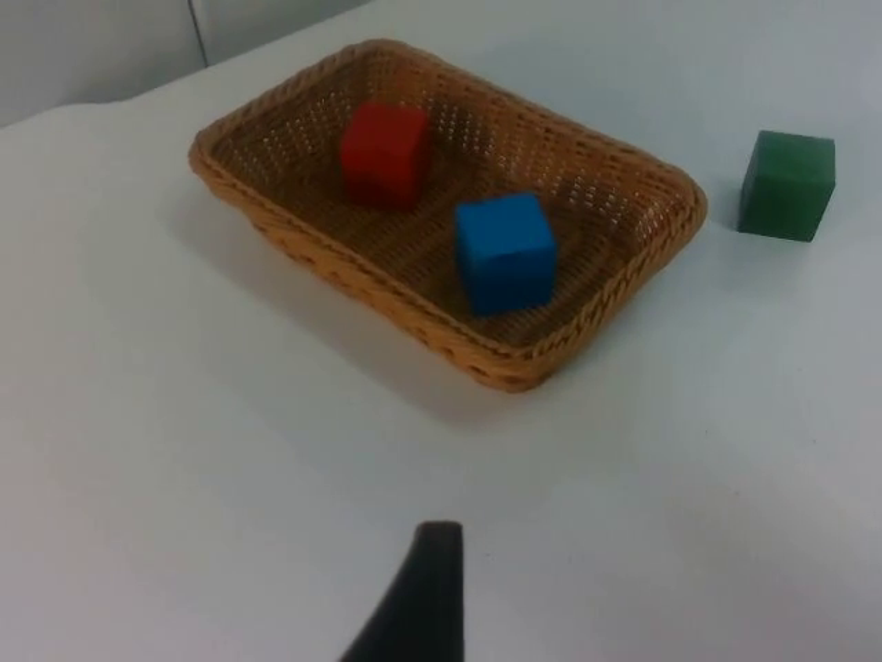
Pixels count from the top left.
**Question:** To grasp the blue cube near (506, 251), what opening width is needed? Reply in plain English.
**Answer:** Measured across, the blue cube near (506, 251) comes to 0.06 metres.

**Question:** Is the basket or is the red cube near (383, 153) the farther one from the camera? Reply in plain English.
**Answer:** Comparing the red cube near (383, 153) and the basket, the more distant object is the red cube.

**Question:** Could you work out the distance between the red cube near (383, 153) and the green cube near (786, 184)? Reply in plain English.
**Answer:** The green cube near (786, 184) lies at a distance from the red cube near (383, 153) of about 0.26 metres.

